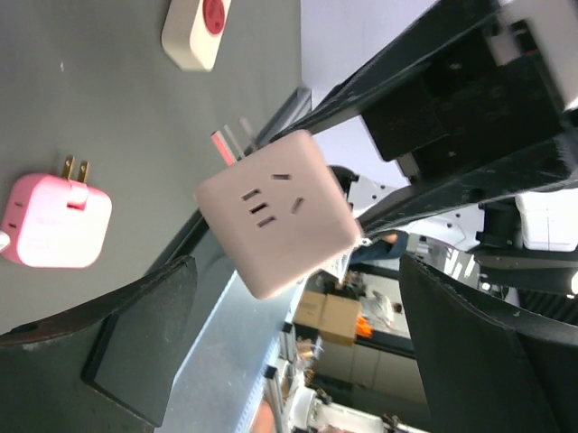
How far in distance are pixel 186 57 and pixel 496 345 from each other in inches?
12.74

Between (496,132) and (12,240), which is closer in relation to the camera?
(496,132)

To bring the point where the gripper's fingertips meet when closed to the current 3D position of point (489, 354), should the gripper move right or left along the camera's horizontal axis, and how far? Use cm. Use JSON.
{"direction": "right", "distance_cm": 4.2}

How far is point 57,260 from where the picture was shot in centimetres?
22.6

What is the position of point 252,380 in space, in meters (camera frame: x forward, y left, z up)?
(0.742, 0.087, -0.345)

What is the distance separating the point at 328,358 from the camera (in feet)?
15.143

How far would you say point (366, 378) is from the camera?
448.3 centimetres

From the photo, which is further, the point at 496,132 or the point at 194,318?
the point at 194,318

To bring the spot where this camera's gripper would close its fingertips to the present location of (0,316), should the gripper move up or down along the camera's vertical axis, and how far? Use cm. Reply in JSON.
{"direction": "down", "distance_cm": 4.2}

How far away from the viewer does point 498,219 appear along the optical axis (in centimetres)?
48.5

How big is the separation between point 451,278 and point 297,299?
37.32 inches

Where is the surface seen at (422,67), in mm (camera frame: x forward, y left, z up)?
(181, -66, 77)

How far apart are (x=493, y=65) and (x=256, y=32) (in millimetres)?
380

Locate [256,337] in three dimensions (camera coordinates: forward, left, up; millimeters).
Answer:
(722, 75, -248)

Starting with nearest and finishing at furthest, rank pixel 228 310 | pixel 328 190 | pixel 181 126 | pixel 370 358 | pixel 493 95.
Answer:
1. pixel 328 190
2. pixel 493 95
3. pixel 181 126
4. pixel 228 310
5. pixel 370 358

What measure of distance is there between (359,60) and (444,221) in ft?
1.280

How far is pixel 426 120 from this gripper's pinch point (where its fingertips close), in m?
0.117

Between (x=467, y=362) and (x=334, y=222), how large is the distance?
0.244ft

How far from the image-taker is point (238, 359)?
2.106ft

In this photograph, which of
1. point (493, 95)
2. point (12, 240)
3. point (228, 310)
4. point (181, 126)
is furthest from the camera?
point (228, 310)

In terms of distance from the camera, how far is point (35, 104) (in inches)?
8.27

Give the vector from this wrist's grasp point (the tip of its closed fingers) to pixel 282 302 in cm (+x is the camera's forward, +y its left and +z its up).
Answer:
(72.1, 2.9, -19.2)

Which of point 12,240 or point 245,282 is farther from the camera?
point 12,240

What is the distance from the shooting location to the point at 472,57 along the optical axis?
0.585ft

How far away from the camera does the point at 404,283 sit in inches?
5.48

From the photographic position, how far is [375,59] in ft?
0.568

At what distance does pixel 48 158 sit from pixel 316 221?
18.8 centimetres
